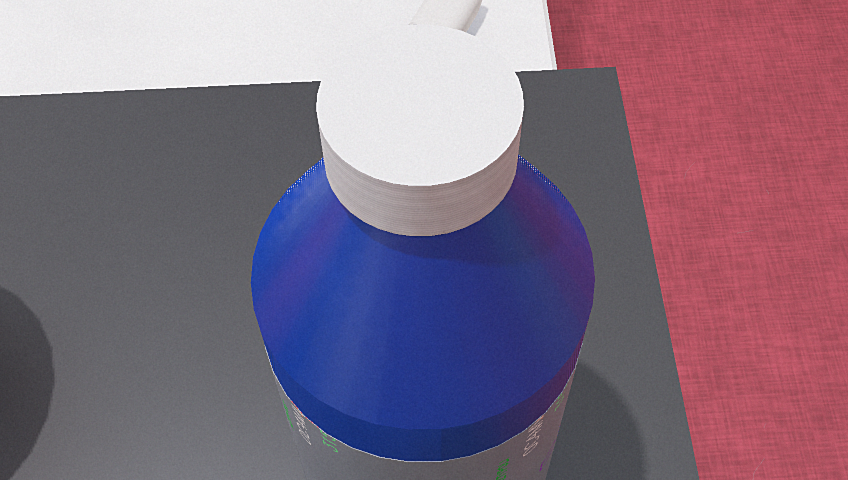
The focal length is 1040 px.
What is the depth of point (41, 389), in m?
0.297
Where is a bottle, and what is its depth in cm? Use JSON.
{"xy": [422, 273], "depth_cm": 16.1}
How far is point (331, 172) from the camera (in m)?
0.153
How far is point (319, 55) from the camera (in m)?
0.366
